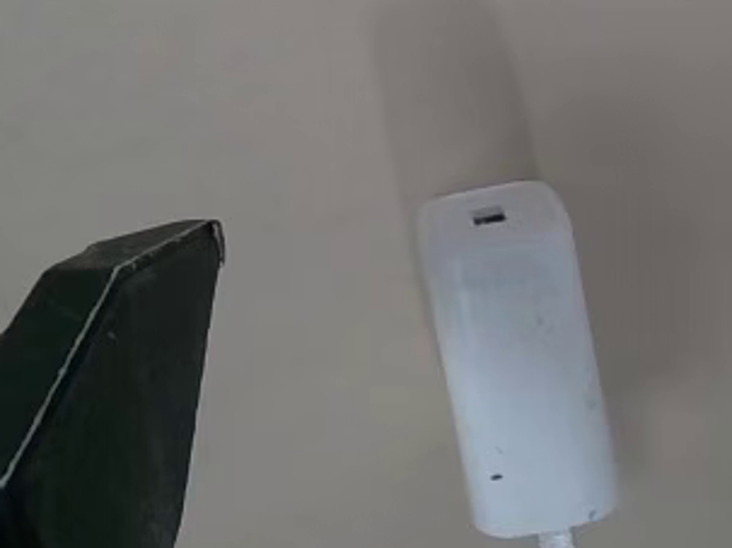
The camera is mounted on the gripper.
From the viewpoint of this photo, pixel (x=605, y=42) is 6.8 inches away.
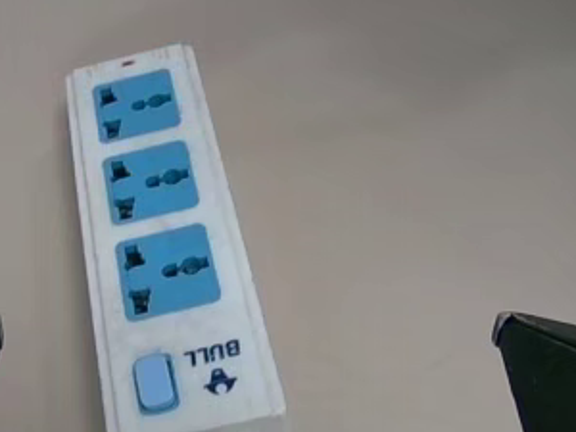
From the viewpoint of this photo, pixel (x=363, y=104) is 13.5 inches away.
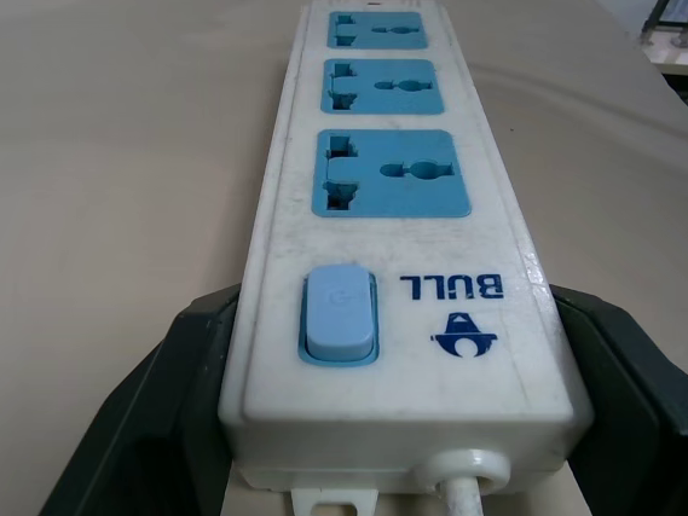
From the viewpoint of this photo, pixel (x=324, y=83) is 5.5 inches away.
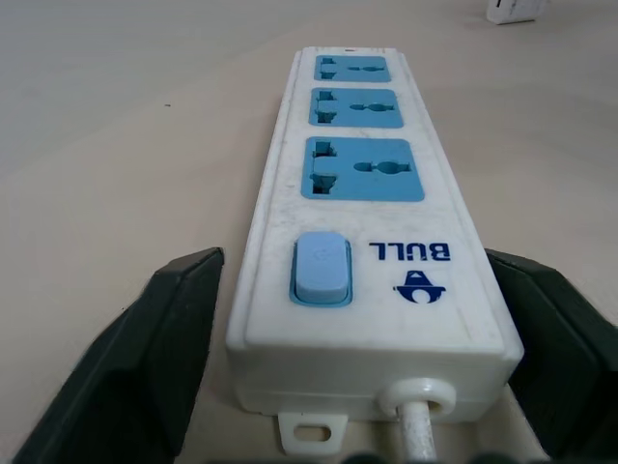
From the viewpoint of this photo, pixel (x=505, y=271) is 3.3 inches away.
